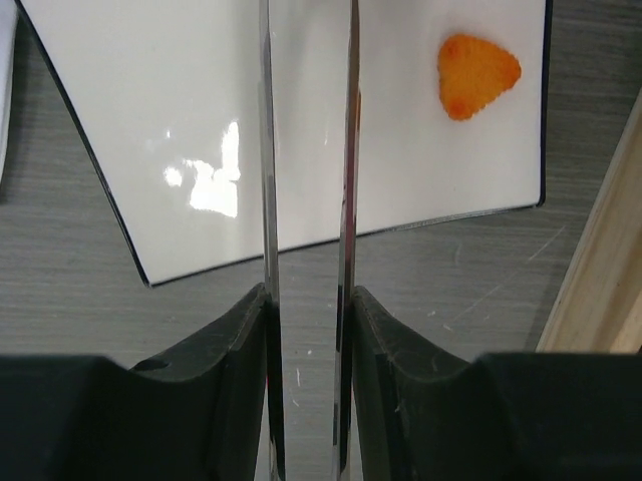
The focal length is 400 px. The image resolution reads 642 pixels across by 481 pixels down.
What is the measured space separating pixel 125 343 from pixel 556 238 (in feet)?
0.93

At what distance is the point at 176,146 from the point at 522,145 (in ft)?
0.55

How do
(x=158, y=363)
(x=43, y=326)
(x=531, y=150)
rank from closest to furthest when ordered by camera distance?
(x=158, y=363) → (x=531, y=150) → (x=43, y=326)

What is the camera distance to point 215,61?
0.569 feet

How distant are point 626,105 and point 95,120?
264mm

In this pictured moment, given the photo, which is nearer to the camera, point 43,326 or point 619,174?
point 619,174

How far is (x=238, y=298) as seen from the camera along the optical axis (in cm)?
24.8

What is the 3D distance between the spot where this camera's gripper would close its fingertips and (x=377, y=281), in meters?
0.11

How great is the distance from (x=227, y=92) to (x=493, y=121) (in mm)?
125

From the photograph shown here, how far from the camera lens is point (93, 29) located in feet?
0.53

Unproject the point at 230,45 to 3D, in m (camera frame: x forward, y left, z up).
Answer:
(0.171, 0.037, 0.087)

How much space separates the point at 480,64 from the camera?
16.5 centimetres

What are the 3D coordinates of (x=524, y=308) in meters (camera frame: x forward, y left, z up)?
(0.263, -0.140, -0.042)

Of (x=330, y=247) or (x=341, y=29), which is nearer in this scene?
(x=341, y=29)

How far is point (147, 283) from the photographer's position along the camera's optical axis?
0.21 metres

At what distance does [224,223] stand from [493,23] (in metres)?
0.15

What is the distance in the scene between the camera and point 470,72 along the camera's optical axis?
167mm

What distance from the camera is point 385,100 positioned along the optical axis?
0.18 meters

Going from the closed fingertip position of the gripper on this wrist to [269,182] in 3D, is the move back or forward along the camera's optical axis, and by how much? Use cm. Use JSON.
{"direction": "forward", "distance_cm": 4.8}

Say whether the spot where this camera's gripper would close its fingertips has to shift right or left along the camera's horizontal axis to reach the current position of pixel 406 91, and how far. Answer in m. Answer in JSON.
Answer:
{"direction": "right", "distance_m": 0.044}

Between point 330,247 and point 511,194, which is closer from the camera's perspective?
point 511,194

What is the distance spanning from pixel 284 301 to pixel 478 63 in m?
0.17

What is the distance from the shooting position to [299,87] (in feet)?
0.59

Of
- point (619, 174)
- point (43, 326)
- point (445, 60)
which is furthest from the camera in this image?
point (43, 326)

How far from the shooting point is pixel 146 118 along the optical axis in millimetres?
180

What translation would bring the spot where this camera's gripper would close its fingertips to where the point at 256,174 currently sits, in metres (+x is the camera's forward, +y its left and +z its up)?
(0.046, 0.027, 0.053)

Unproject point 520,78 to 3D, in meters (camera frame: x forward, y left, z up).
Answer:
(0.177, -0.093, 0.076)
